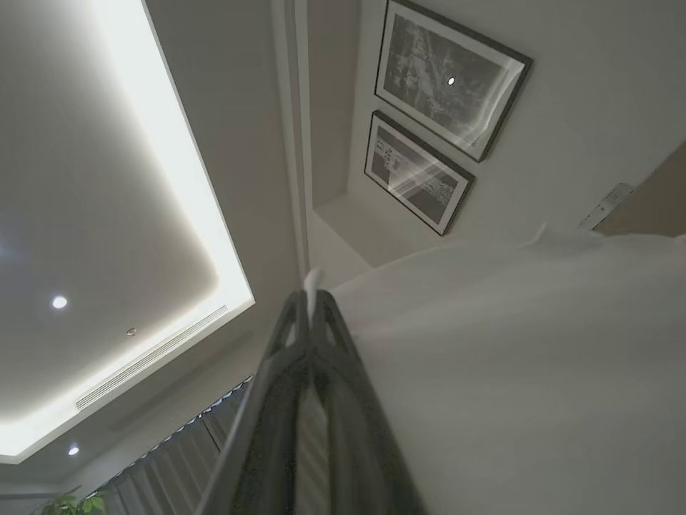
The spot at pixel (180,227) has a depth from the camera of 2.11m.
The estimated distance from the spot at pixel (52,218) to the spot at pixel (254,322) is 2.10m.
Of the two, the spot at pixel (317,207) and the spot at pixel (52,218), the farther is the spot at pixel (317,207).
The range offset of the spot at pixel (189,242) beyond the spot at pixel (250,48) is 0.69m.
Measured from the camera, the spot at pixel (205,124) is 1.65m away.
